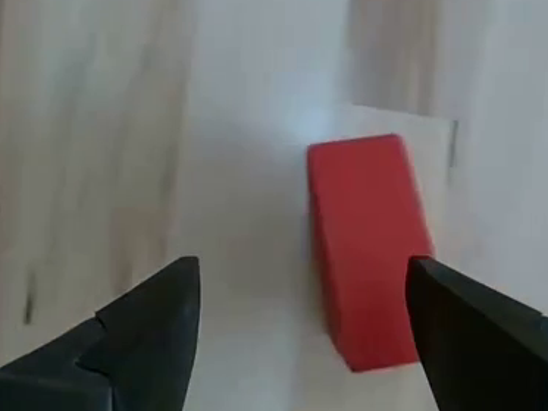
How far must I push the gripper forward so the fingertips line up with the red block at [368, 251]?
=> Around 0.026 m to go.
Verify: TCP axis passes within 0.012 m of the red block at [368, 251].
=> nope
